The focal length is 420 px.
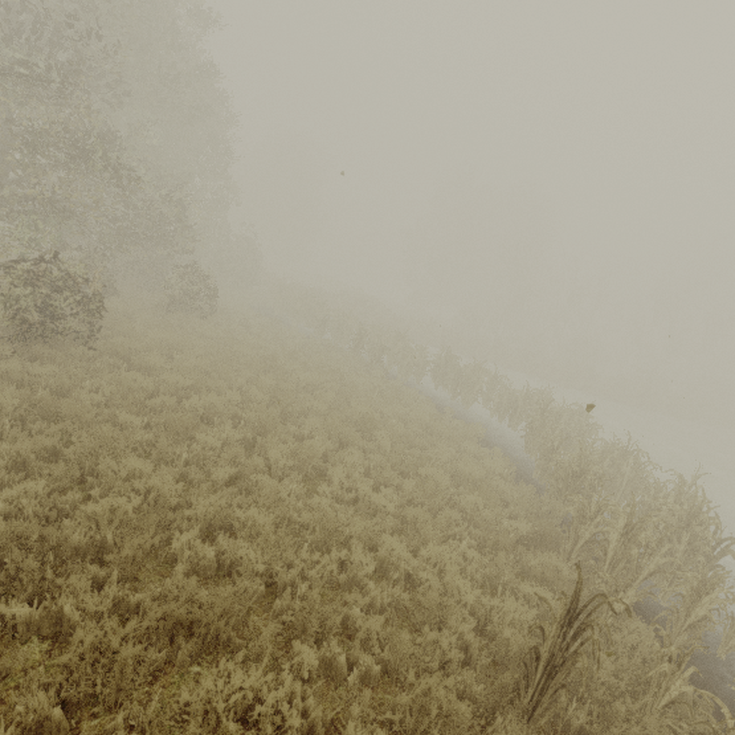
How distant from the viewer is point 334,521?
6415 mm

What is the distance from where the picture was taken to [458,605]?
567 centimetres

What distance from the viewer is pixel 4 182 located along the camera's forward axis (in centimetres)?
1449

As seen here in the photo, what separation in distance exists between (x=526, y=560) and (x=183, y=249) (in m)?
17.2

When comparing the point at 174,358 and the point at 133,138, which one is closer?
the point at 174,358

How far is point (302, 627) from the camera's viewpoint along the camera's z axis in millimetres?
4953

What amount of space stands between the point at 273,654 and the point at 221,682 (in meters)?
1.11

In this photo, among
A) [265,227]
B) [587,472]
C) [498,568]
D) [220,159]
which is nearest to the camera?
[498,568]

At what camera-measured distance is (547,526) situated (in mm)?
8091

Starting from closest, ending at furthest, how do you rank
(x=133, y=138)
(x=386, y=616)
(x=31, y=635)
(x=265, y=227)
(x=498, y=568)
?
1. (x=31, y=635)
2. (x=386, y=616)
3. (x=498, y=568)
4. (x=133, y=138)
5. (x=265, y=227)

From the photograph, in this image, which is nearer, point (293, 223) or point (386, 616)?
point (386, 616)

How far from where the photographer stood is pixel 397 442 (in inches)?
416

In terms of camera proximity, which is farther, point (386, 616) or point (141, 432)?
point (141, 432)

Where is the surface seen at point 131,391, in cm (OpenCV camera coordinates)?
(-508, 50, 904)

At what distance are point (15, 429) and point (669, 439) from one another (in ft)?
97.4

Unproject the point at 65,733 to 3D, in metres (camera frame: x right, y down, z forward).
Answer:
(-2.42, 2.91, 3.43)

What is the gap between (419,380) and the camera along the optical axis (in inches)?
754

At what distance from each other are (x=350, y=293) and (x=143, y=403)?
112 feet

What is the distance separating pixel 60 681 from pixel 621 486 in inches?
494

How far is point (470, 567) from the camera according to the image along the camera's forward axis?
266 inches
